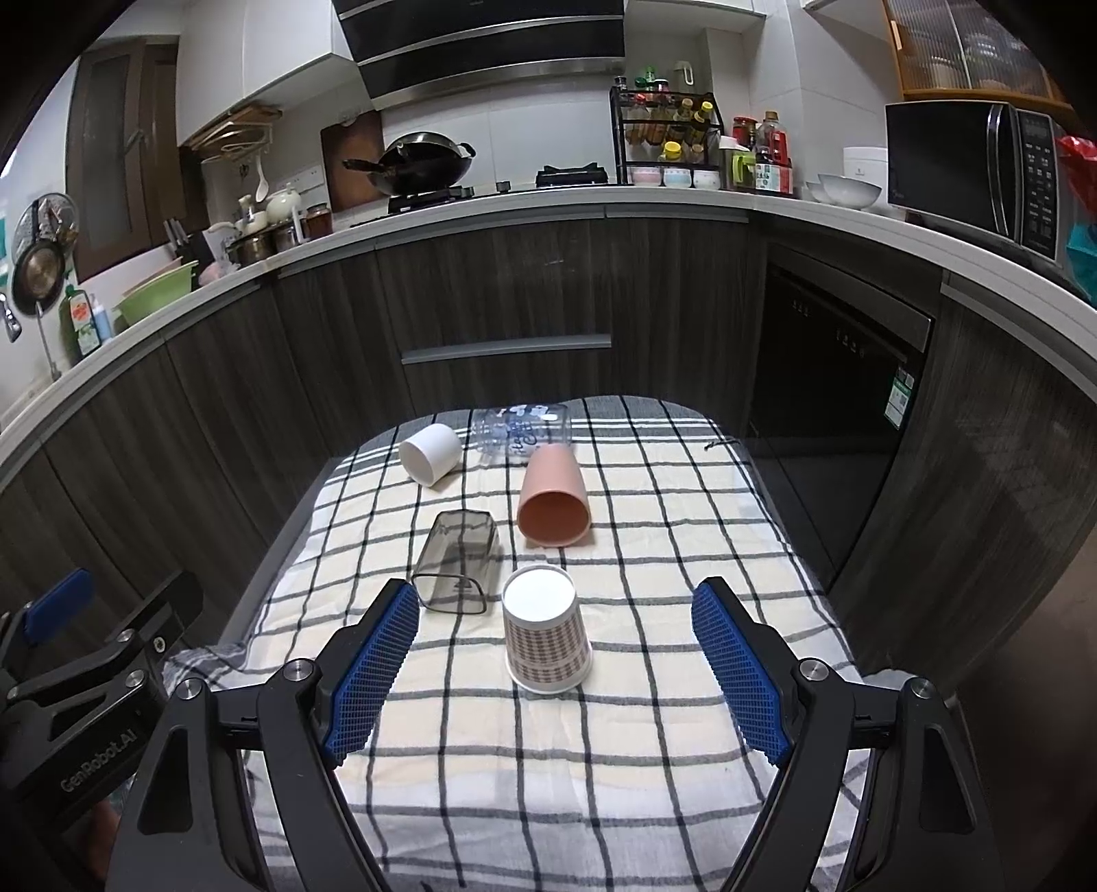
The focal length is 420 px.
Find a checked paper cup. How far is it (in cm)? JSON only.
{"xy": [547, 632], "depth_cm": 26.9}
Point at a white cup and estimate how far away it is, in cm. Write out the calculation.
Location: (430, 453)
Edge pixels: (416, 433), (448, 474)
Size in the image = √((448 − 416)² + (474 − 433)²) = 52 px
Real size ≈ 6.7 cm
Distance from the camera = focal length × real size / size in the image = 420 × 6.7 / 52 = 54.1 cm
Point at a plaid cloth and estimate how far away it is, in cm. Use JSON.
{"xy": [618, 755], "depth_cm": 26.1}
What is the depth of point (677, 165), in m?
1.005
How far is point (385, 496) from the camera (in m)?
0.536
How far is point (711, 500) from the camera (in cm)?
47.6
